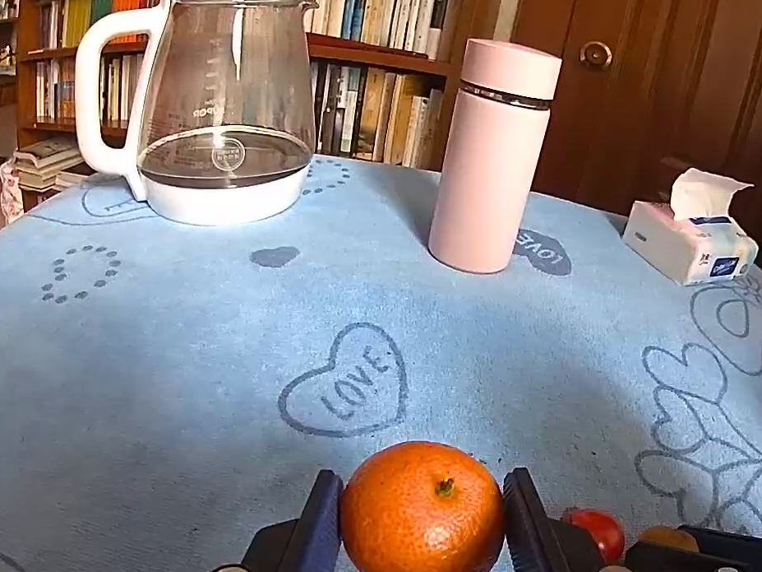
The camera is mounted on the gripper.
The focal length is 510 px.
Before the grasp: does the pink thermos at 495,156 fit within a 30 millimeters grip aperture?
No
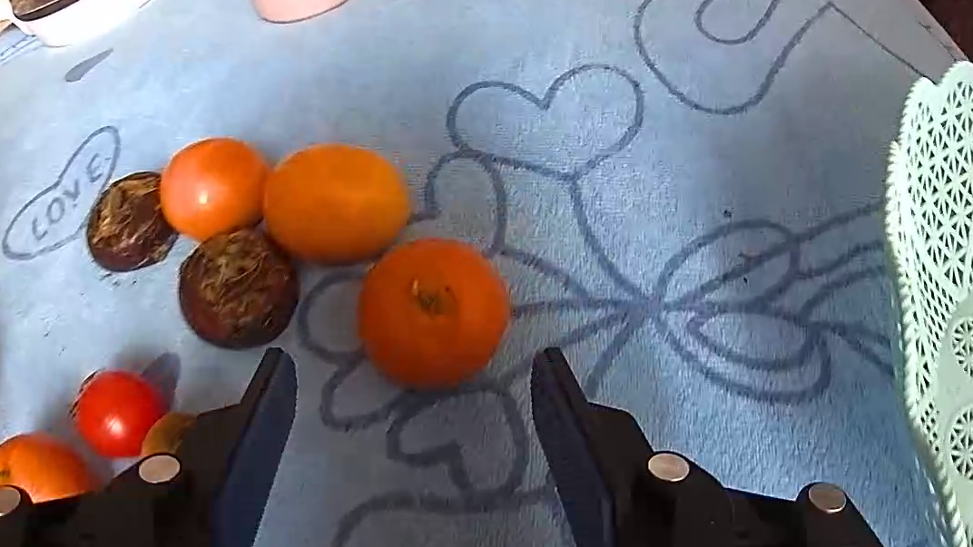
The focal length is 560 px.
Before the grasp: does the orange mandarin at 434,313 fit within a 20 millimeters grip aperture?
No
